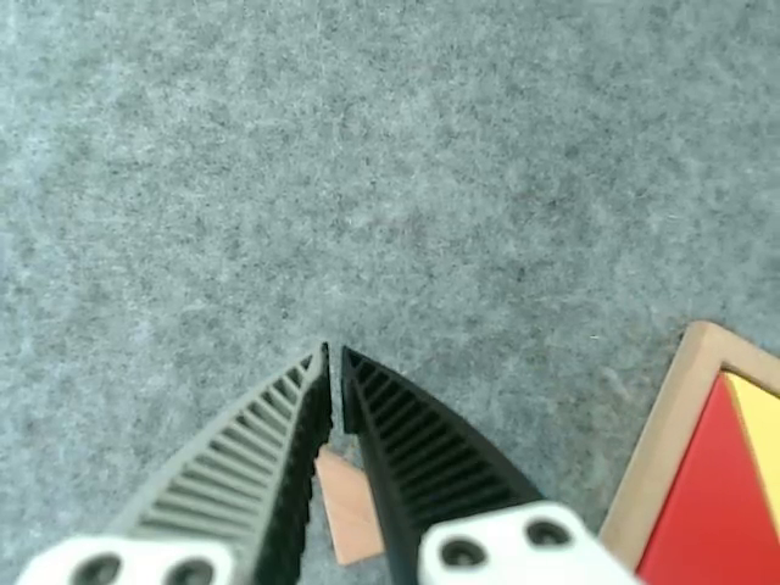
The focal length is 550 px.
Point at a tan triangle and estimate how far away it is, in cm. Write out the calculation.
Location: (356, 533)
Edge pixels: (338, 456), (361, 558)
Apparent size = √((361 − 338)² + (558 − 456)²) = 105 px
Actual size ≈ 2.9 cm
Depth = focal length × actual size ÷ apparent size = 550 × 2.9 ÷ 105 = 15.2 cm
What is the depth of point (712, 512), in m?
0.17
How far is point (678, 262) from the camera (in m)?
0.19
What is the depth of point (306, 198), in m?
0.17
